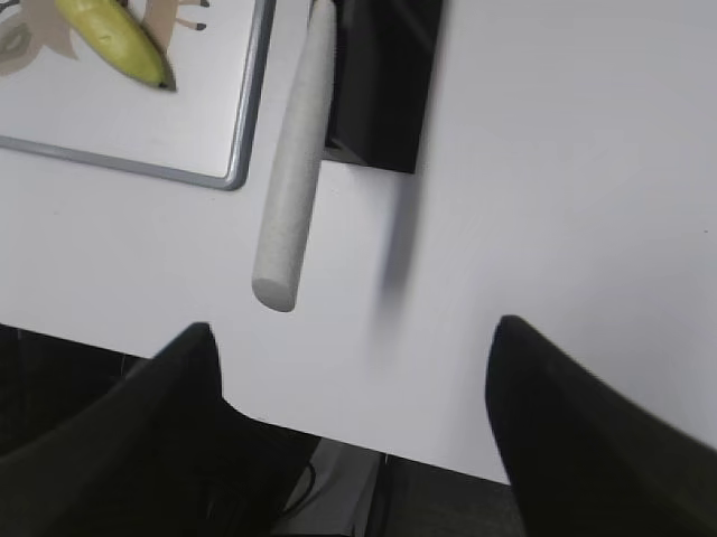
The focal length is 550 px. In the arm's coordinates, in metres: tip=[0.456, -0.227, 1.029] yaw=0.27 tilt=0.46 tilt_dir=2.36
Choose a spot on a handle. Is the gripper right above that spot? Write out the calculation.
Handle: at (297, 161)
Going straight down, the gripper lands at: (437, 274)
Offset right in the image ≈ -0.044 m
Offset up in the image ≈ 0.057 m
Image right, in the arm's axes = (cos(yaw), sin(yaw)) = (cos(0.27), sin(0.27)) = (0.964, 0.267)
Image up, in the arm's axes = (-sin(yaw), cos(yaw)) = (-0.267, 0.964)
Move = offset right · image right + offset up · image up = -0.044 · (0.964, 0.267) + 0.057 · (-0.267, 0.964) = (-0.058, 0.043) m
Goal = tip + move = (0.456, -0.227) + (-0.058, 0.043) = (0.398, -0.184) m
Distance to move = √((-0.058)² + 0.043²) = 0.072 m
Lined up (within 0.02 m)? 0.072 ≥ 0.02, so no
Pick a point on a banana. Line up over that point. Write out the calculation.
Banana: at (105, 25)
Going straight down, the gripper lands at: (437, 274)
Offset right in the image ≈ -0.202 m
Offset up in the image ≈ 0.158 m
Image right, in the arm's axes = (cos(yaw), sin(yaw)) = (cos(0.27), sin(0.27)) = (0.964, 0.267)
Image up, in the arm's axes = (-sin(yaw), cos(yaw)) = (-0.267, 0.964)
Move = offset right · image right + offset up · image up = -0.202 · (0.964, 0.267) + 0.158 · (-0.267, 0.964) = (-0.237, 0.098) m
Goal = tip + move = (0.456, -0.227) + (-0.237, 0.098) = (0.219, -0.129) m
Distance to move = √((-0.237)² + 0.098²) = 0.256 m
Lined up already (within 0.02 m)? 0.256 ≥ 0.02, so no
